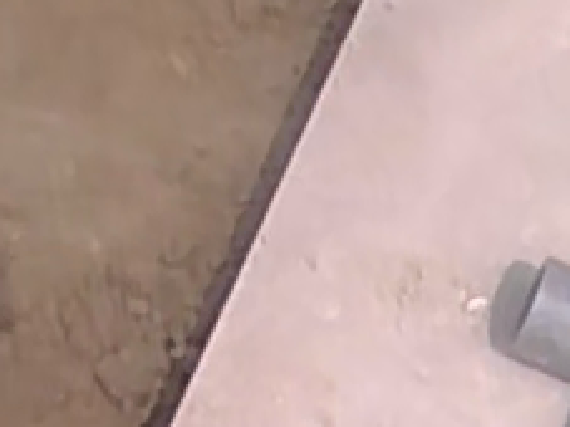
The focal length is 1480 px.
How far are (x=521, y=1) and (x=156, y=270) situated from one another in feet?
0.646

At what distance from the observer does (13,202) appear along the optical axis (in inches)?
25.63

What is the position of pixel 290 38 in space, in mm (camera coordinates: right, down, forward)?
(2, -82, 700)

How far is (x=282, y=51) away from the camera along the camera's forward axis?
2.284 feet

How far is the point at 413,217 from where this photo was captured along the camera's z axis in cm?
59.4

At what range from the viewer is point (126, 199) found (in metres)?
0.654

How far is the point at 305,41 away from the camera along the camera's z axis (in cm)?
70.0

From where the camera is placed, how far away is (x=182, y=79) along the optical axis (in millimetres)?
683

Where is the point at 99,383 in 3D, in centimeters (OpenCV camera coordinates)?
(-7.6, 7.0, 60.8)

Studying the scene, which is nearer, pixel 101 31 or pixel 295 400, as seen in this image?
pixel 295 400

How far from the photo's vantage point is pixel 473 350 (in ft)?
1.878

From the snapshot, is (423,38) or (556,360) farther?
(423,38)

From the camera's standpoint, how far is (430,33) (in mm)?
638

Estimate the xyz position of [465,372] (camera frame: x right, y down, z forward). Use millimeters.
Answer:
(70, 61, 569)

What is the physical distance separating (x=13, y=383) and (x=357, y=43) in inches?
7.93

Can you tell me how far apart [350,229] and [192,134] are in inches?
4.43

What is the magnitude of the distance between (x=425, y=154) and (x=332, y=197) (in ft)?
0.146

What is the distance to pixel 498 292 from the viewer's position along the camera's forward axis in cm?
58.0

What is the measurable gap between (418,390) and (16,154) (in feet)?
0.718

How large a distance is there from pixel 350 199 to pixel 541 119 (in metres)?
0.092
